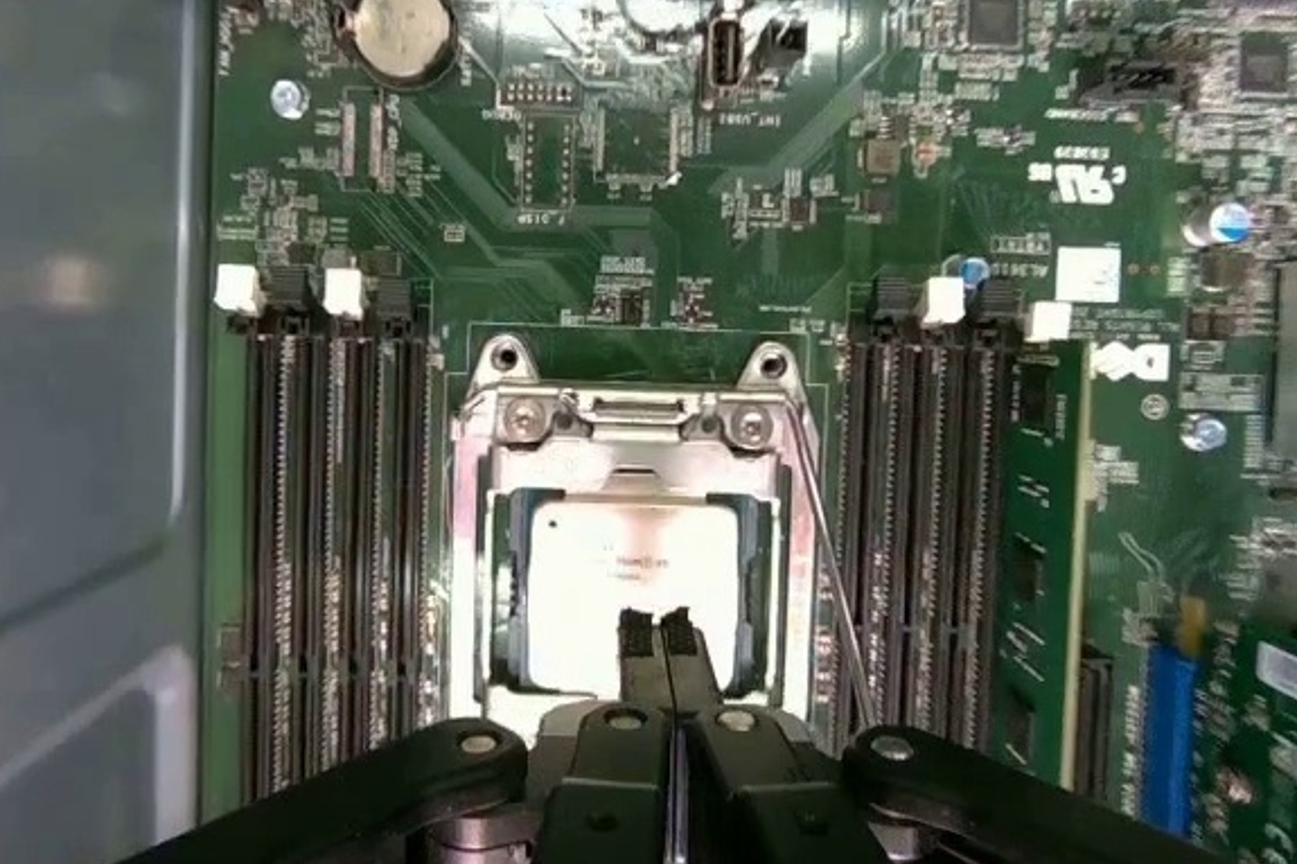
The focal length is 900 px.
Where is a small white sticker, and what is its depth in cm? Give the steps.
Location: (1090, 271)
Edge pixels: (1056, 276), (1119, 276)
Span in the image = 1119 − 1056 = 63 px
Physical span ≈ 1.4 cm
Distance from the camera = focal length × physical span ÷ span in the image = 900 × 1.4 ÷ 63 = 20.0 cm
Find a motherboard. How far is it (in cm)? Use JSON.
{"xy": [673, 237], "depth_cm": 19.0}
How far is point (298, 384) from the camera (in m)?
0.19
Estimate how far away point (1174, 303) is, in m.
0.19
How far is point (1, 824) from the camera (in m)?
0.14
